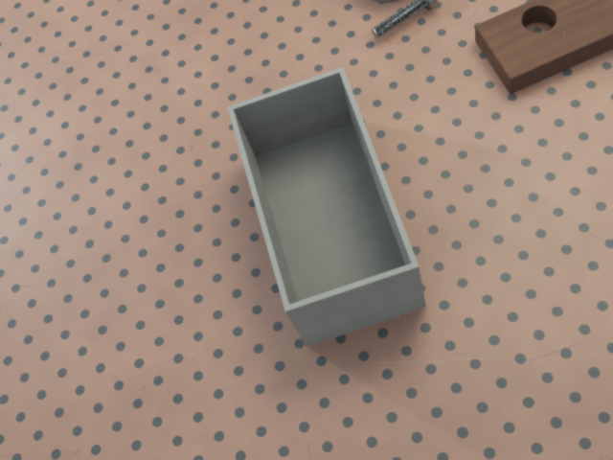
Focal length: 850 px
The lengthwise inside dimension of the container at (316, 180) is 14 cm.
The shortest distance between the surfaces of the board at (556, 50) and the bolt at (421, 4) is 4 cm.
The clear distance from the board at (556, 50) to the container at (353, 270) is 10 cm.
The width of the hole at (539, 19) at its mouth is 2 cm.
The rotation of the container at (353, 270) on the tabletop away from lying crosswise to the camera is 74 degrees.
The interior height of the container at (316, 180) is 6 cm.
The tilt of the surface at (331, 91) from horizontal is 90 degrees.
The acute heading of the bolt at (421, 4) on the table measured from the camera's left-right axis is 33 degrees.
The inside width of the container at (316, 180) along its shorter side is 7 cm.
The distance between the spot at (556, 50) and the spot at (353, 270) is 20 cm.
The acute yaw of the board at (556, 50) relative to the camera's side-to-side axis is 21 degrees.
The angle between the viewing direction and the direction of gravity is 29 degrees.
